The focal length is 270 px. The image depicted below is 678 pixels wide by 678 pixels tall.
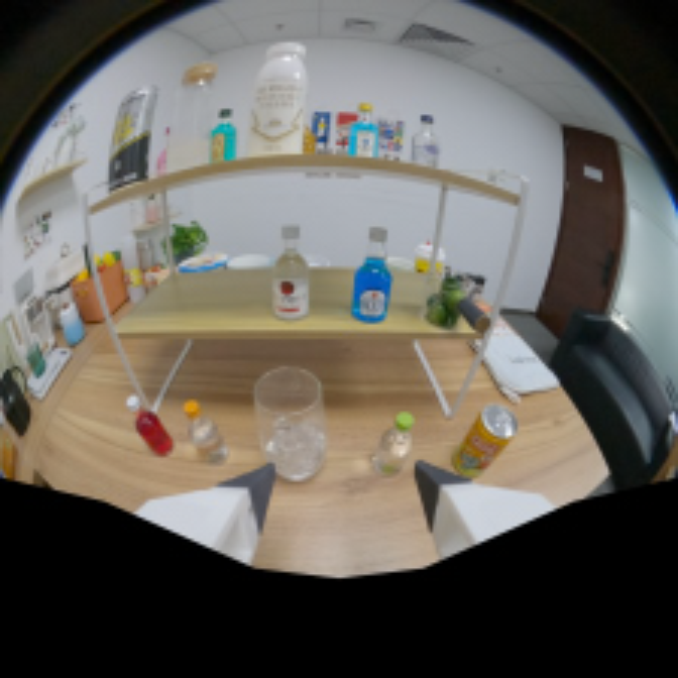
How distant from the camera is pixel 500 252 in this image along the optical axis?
2.074m

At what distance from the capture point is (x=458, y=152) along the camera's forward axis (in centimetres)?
155.6

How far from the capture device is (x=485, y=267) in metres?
2.161

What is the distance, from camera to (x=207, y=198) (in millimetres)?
1647

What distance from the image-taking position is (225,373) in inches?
17.04

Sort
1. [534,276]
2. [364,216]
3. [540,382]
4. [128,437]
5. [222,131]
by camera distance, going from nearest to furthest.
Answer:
[222,131]
[128,437]
[540,382]
[364,216]
[534,276]

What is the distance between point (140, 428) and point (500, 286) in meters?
0.457

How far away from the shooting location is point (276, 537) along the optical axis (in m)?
0.221

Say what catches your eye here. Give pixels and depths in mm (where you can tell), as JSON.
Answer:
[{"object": "glass", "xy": [292, 422]}, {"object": "vodka", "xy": [289, 276], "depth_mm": 251}, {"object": "counter", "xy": [349, 516], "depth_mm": 250}, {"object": "shelf", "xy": [228, 319], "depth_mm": 279}]

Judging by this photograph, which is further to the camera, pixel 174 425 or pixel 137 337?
pixel 174 425

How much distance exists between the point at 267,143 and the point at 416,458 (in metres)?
0.392

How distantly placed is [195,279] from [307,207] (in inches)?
66.11

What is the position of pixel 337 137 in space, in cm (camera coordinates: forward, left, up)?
(149.9, 1.2, 148.0)

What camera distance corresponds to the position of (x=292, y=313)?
0.273 meters

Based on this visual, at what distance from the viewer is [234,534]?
0.225 ft

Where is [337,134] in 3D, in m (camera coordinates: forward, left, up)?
(1.486, 0.012, 1.504)

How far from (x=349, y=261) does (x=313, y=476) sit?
6.425 feet

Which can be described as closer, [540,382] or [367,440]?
[367,440]
